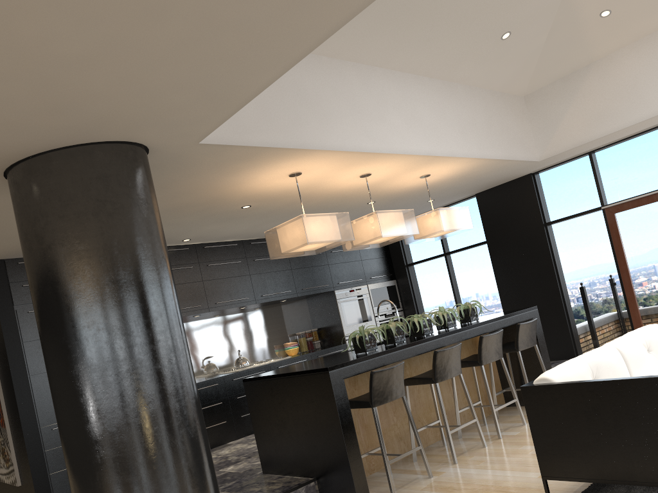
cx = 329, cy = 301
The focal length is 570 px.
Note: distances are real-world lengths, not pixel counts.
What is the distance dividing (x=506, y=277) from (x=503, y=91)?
2.57 meters

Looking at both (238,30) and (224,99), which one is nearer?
(238,30)

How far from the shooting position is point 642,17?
5585 millimetres

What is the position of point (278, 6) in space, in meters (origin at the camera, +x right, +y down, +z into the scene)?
(-0.21, -1.25, 2.40)

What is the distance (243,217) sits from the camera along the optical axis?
629 centimetres

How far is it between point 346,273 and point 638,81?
14.8 feet

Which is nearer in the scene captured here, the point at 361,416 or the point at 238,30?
the point at 238,30

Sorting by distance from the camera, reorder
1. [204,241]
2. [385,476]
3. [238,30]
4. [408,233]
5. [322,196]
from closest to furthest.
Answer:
1. [238,30]
2. [385,476]
3. [408,233]
4. [322,196]
5. [204,241]

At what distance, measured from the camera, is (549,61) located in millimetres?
6246

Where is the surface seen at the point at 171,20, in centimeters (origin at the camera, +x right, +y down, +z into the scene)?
(-65, -115, 233)

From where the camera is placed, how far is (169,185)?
454 centimetres

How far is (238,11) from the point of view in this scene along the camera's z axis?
2.37m

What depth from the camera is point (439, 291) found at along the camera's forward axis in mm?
8995

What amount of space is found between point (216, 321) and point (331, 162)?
3709mm

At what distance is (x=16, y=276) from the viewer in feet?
18.8

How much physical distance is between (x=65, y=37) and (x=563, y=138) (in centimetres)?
583

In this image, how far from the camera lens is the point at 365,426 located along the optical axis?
5047 mm

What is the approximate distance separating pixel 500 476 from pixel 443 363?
1060 mm

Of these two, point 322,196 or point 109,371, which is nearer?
point 109,371

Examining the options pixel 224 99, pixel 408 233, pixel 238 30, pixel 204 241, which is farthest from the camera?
pixel 204 241

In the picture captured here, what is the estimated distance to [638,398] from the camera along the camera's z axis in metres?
2.95

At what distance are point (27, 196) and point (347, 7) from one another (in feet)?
7.16

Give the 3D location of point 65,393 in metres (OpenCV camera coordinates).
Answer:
(-1.56, 0.55, 3.36)
